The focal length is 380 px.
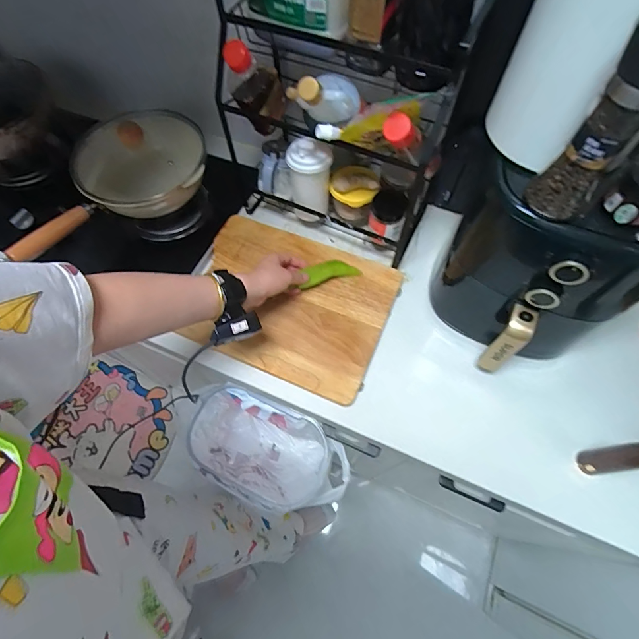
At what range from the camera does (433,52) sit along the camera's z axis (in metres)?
0.496

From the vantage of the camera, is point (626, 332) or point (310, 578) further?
point (310, 578)

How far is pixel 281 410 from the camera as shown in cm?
70.8

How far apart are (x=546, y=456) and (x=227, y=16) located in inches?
32.09

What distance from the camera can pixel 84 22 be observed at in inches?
35.18

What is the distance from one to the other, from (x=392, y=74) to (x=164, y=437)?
1.333m

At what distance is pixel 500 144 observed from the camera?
45.3 centimetres

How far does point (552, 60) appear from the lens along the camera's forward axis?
0.377 m

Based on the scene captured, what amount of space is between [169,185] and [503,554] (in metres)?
1.332

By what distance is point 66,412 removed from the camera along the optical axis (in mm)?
1414

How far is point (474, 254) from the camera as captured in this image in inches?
22.55

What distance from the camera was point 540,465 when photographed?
1.988 ft

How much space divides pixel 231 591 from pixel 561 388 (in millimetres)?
1132

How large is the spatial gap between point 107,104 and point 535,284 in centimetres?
120.6

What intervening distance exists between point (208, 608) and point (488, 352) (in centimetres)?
117.4

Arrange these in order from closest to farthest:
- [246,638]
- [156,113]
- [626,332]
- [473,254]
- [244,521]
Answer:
[473,254]
[626,332]
[156,113]
[244,521]
[246,638]

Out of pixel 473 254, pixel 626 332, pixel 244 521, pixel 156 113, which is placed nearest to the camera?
pixel 473 254

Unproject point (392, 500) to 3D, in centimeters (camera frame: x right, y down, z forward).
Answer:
(25.1, 62.6, 132.9)

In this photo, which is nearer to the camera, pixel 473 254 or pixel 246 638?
pixel 473 254

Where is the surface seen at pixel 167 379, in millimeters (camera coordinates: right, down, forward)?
(-588, 229, 1442)

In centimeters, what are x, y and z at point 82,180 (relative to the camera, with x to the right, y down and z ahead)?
(-46.5, -27.3, 71.7)

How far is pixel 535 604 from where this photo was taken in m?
1.036
